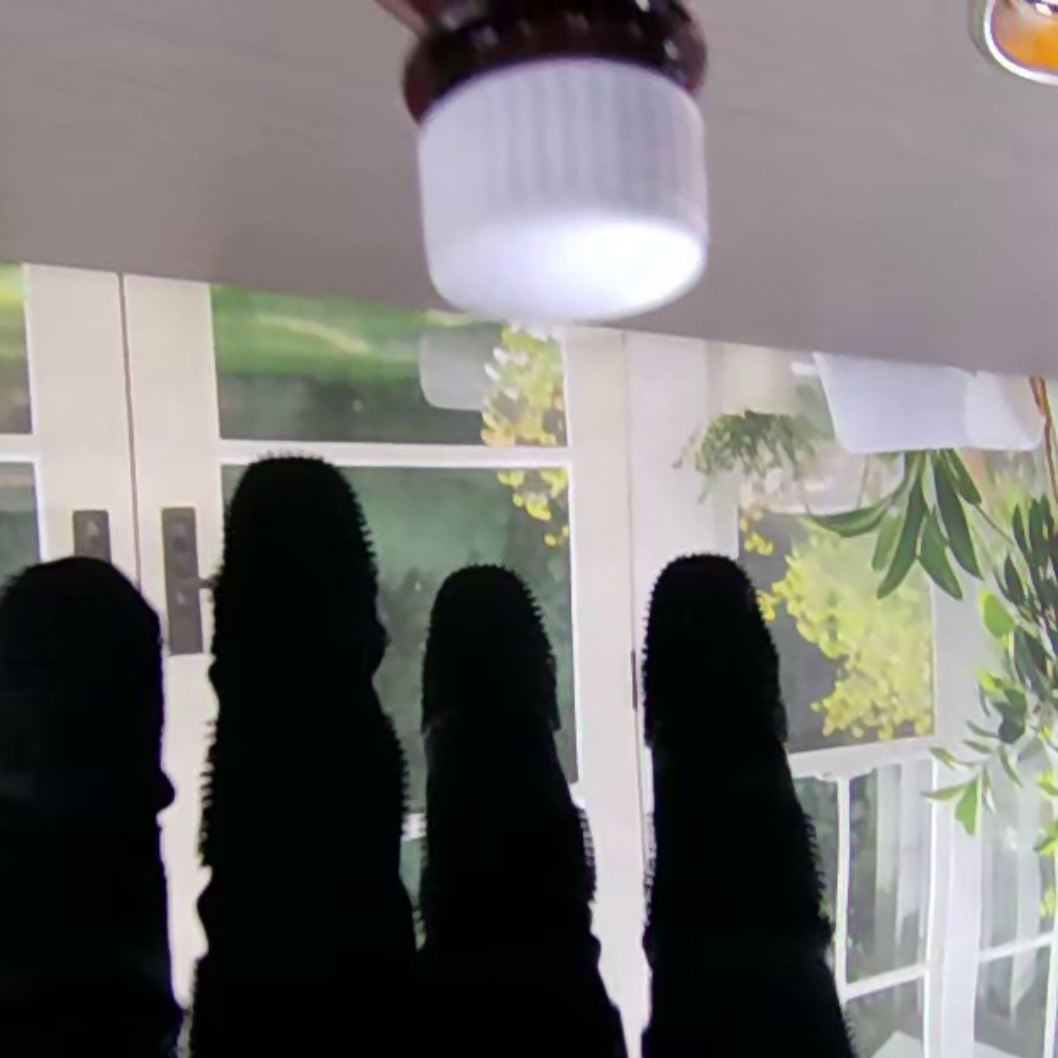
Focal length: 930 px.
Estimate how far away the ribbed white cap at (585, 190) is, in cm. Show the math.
True span ≈ 2.8 cm
Edges: (423, 198), (706, 185)
Span in the image = √((706 − 423)² + (198 − 185)²) = 283 px
Distance from the camera = focal length × true span ÷ span in the image = 930 × 2.8 ÷ 283 = 9.2 cm
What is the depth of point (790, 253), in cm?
46.8
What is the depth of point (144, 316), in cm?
45.8
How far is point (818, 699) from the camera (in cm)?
65.4
